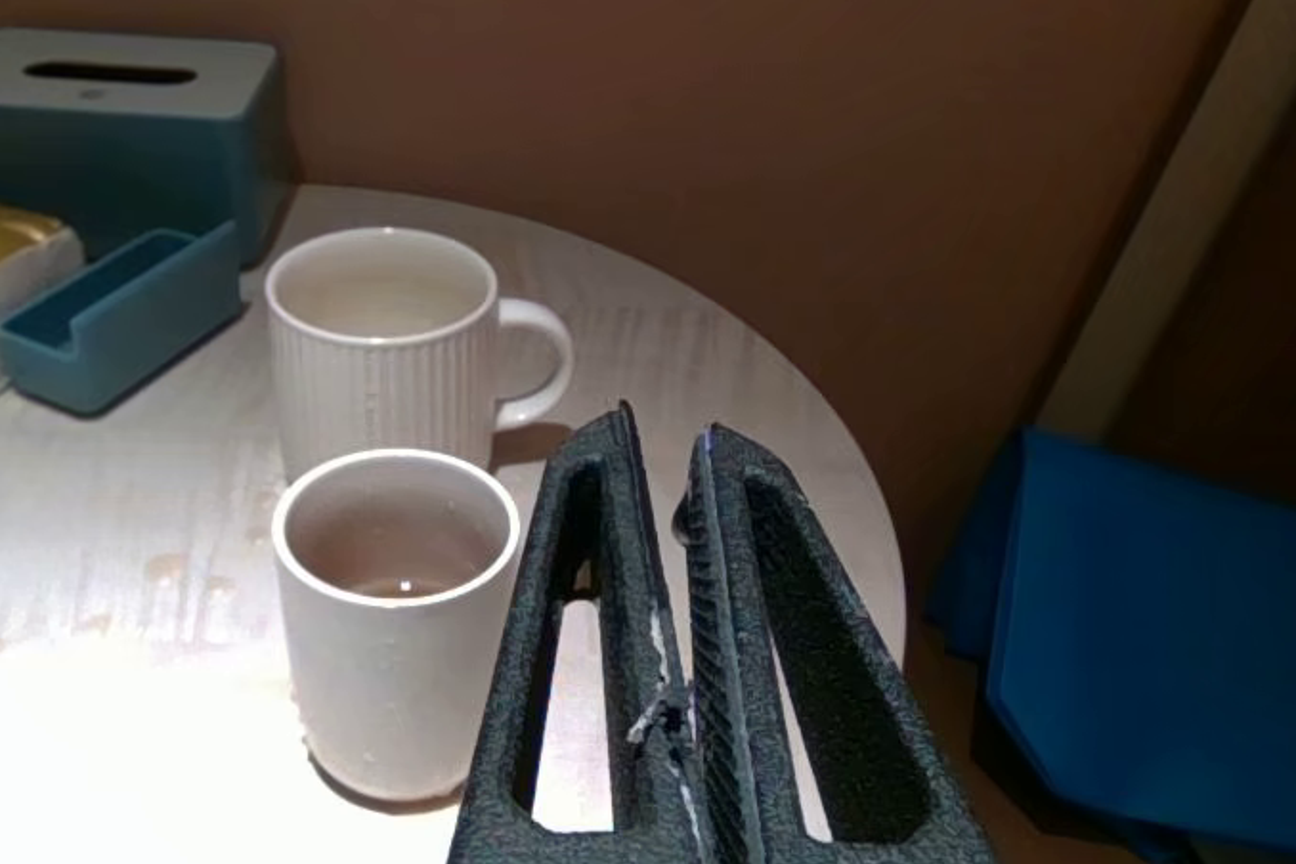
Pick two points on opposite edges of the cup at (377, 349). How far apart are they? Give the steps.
True size ≈ 12.3 cm
Edges: (274, 356), (567, 337)
Size in pixels = √((567 − 274)² + (356 − 337)²) = 294 px
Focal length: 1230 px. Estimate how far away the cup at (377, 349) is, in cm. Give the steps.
Distance from the camera = focal length × true size / size in pixels = 1230 × 12.3 / 294 = 51.5 cm
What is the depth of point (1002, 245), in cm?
83.9
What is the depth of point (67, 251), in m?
0.60
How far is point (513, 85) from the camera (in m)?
0.75
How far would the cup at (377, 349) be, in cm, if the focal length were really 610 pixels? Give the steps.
Distance from the camera = focal length × true size / size in pixels = 610 × 12.3 / 294 = 25.5 cm
